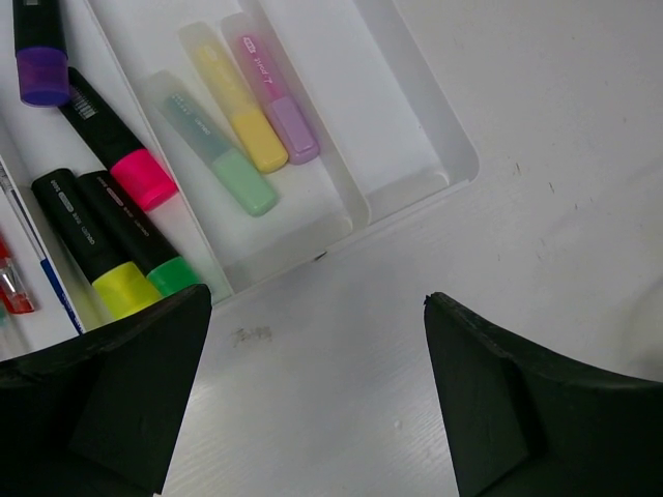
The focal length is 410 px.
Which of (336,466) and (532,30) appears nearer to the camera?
(336,466)

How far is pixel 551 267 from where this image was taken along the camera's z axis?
34.3cm

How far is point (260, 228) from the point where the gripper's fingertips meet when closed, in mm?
145

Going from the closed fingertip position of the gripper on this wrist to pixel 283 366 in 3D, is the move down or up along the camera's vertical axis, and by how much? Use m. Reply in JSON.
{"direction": "down", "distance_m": 0.061}

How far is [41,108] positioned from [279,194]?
0.530ft

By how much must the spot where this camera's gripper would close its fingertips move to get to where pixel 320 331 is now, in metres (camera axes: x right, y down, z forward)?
(-0.002, 0.039, 0.137)

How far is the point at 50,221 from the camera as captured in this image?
246 millimetres

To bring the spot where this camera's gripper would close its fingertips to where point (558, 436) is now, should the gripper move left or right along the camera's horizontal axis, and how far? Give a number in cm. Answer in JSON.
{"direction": "right", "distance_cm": 4.1}

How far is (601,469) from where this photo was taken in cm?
5.7

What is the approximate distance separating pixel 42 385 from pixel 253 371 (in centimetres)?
21.5

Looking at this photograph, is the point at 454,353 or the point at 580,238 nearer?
the point at 454,353

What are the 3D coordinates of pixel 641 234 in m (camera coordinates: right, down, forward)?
(0.288, -0.017, 0.373)

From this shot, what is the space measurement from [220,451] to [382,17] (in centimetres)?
33.3

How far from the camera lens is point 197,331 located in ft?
0.455

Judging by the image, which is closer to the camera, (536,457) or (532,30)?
(536,457)

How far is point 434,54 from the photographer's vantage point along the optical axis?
0.350 meters

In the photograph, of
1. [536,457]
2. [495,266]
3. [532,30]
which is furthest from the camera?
[532,30]

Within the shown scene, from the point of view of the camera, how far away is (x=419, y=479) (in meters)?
0.286

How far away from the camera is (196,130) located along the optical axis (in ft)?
0.894

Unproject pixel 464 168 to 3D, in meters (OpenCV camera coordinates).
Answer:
(0.101, -0.064, 0.308)

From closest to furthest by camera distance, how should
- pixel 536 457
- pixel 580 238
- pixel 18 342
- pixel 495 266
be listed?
pixel 536 457 → pixel 18 342 → pixel 495 266 → pixel 580 238

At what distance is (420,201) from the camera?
0.292 m

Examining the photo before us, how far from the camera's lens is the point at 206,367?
0.265 m

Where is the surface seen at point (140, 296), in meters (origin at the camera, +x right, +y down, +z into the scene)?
(-0.115, 0.027, 0.245)

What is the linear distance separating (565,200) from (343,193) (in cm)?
20.7

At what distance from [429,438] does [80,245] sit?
266mm

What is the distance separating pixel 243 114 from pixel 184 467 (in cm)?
23.4
